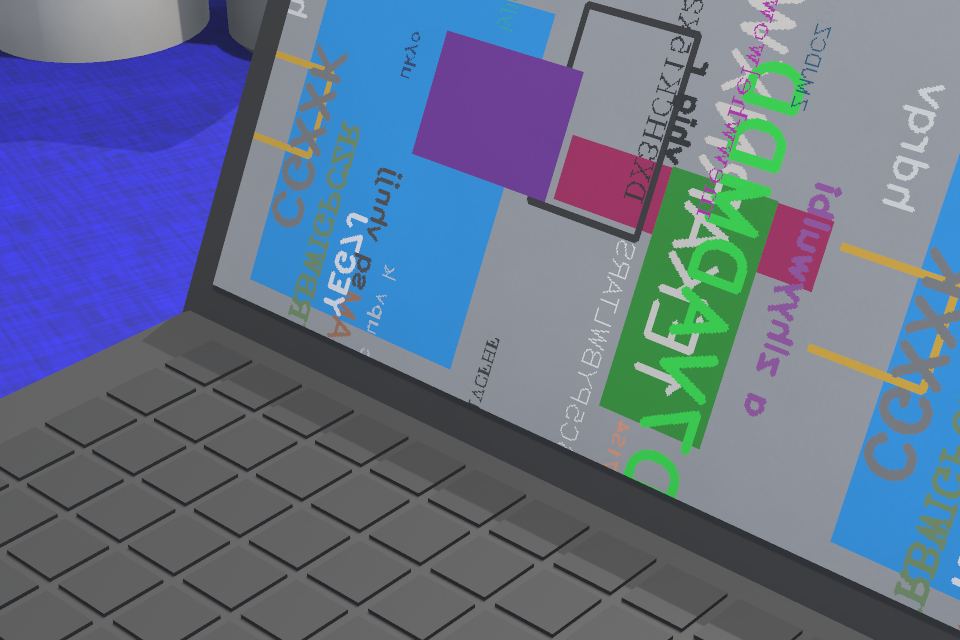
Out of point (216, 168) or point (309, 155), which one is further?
point (216, 168)

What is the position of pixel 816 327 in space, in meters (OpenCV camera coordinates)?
(0.071, 0.002, 0.400)

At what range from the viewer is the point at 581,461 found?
0.435 m

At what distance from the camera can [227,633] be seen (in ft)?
1.288

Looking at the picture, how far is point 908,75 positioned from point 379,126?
14.5 centimetres

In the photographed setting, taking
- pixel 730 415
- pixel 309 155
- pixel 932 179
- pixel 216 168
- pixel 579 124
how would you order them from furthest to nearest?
pixel 216 168
pixel 309 155
pixel 579 124
pixel 730 415
pixel 932 179

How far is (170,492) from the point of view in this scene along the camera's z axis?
0.439 m

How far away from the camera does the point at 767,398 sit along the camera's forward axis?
0.406 m

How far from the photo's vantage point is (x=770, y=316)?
40.7 cm

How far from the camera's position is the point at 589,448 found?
1.423 feet

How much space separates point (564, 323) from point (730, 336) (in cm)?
4.5

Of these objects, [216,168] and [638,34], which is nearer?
[638,34]

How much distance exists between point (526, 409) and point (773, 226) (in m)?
0.077

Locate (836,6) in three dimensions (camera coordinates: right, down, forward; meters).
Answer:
(0.076, -0.067, 0.401)

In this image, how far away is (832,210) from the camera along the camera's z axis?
1.309 feet

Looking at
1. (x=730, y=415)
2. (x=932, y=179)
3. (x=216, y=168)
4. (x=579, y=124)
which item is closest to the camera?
(x=932, y=179)

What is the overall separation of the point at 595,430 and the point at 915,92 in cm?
10.6

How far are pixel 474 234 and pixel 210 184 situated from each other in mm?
185

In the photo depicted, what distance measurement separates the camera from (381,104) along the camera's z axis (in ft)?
1.572

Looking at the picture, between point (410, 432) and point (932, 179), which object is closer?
point (932, 179)

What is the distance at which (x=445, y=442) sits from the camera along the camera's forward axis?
0.457m

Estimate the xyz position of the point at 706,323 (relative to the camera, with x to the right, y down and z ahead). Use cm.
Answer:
(5.0, 0.1, 41.6)

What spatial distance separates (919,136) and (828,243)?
0.029m
